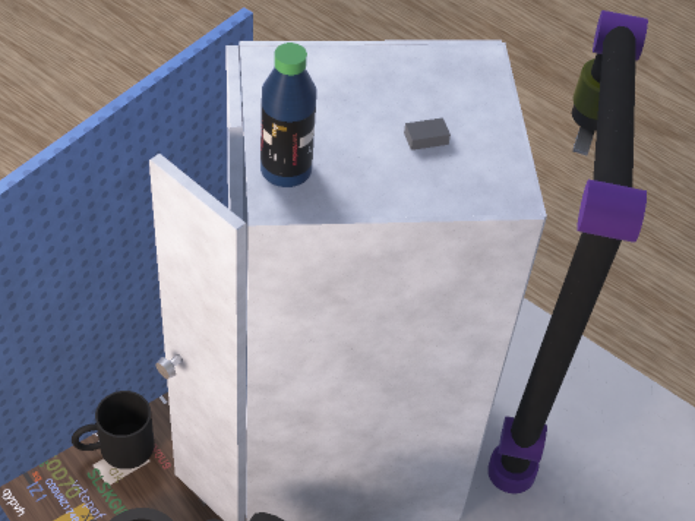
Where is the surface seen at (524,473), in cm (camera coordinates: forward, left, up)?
(179.1, -25.0, -30.0)

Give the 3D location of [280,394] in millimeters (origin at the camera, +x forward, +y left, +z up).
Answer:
(1484, 78, -156)

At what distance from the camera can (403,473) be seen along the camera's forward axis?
1.657m

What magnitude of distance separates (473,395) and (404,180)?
34.5cm

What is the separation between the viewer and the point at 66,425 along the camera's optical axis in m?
2.309

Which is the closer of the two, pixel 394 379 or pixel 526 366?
pixel 394 379

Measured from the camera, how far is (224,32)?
203.1cm

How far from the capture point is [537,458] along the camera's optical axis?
1736 millimetres

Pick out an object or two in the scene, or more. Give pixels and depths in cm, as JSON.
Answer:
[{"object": "block", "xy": [426, 133], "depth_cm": 132.0}, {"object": "bottle", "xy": [287, 119], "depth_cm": 120.6}, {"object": "mug", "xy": [120, 420], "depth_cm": 182.6}]

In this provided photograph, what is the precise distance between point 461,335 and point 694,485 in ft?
1.995

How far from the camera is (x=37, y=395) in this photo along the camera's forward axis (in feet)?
7.116

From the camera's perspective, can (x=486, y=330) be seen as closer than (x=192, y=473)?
Yes

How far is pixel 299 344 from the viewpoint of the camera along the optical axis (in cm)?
140.9

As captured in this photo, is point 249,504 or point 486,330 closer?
point 486,330

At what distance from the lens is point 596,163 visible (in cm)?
132.2

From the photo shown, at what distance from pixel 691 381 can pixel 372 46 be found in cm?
168.5

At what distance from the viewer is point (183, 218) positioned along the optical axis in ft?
4.301

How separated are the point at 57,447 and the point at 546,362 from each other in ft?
3.730
